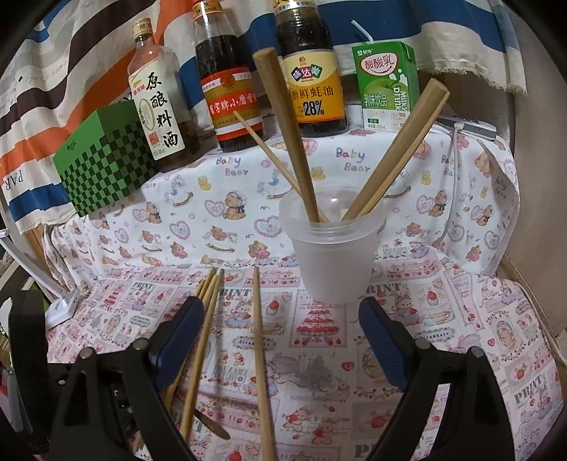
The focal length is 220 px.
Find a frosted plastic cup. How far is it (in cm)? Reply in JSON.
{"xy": [335, 253], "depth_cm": 16.6}
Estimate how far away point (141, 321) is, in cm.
23.6
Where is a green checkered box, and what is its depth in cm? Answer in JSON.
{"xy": [105, 160], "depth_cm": 19.8}
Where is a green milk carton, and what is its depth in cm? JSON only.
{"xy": [386, 71], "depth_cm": 15.5}
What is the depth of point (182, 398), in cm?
14.6
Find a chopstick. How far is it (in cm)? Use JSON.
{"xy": [264, 407], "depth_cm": 13.6}
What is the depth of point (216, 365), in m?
0.177
